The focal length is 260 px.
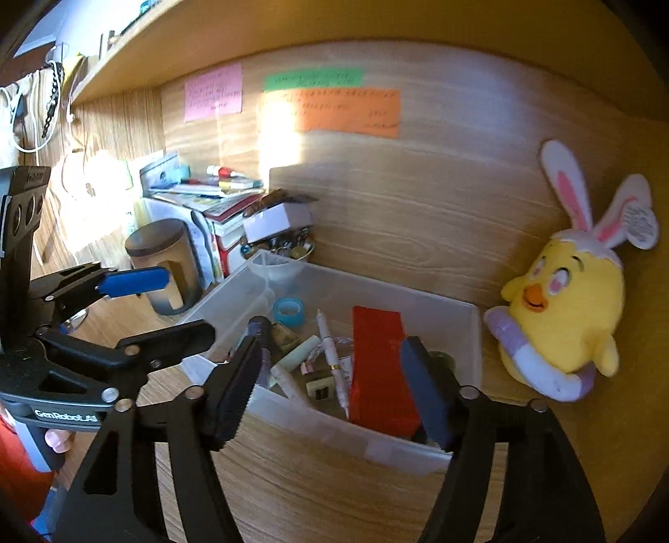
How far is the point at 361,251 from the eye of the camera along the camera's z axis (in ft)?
1.244

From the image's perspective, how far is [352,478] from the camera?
167 millimetres

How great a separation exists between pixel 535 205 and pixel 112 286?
43.2 cm

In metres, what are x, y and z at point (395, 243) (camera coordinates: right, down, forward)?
(0.092, -0.047, 0.352)

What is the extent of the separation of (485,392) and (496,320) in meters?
0.081

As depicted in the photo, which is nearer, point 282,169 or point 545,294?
point 545,294

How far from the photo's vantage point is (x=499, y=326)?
21.8cm

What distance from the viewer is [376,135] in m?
0.283

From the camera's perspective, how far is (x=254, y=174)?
15.01 inches

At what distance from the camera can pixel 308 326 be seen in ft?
1.010

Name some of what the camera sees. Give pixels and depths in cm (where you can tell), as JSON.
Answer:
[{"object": "blue tape roll", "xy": [288, 310], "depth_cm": 31.9}, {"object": "yellow bunny-eared plush", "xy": [561, 309]}, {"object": "white pen", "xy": [332, 354], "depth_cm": 24.5}, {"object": "lidded wooden mug", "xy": [162, 262]}, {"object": "red flat box", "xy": [379, 368], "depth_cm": 20.1}, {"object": "clear plastic bin", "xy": [376, 438]}]

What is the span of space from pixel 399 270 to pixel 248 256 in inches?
8.59

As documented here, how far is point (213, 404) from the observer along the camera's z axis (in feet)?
0.217

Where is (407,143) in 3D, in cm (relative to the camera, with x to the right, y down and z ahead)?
(9.4, -16.2, 27.4)

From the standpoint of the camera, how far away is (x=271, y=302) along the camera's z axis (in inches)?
13.18

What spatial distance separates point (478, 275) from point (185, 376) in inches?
15.61

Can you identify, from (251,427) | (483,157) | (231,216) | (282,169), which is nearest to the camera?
(251,427)

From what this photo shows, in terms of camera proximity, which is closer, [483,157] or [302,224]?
[483,157]
